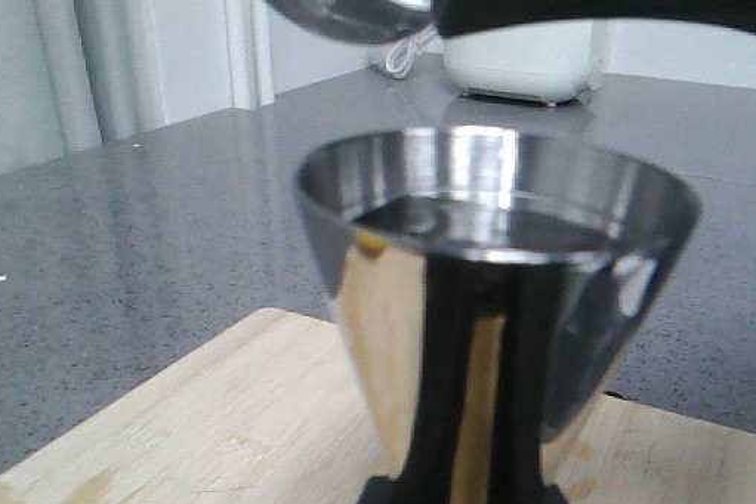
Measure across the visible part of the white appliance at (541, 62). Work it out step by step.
True span: about 21.8 cm
Endpoints: (444, 62), (604, 62)
Span in pixels = 604 - 444 = 160 px
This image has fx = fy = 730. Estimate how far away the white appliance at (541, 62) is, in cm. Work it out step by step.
Depth = focal length * true span / span in pixels = 730 * 21.8 / 160 = 99.5 cm
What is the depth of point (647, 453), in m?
0.30
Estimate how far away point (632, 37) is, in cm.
123.3
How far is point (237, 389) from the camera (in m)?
0.32
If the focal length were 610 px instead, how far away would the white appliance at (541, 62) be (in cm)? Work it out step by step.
Depth = focal length * true span / span in pixels = 610 * 21.8 / 160 = 83.1 cm
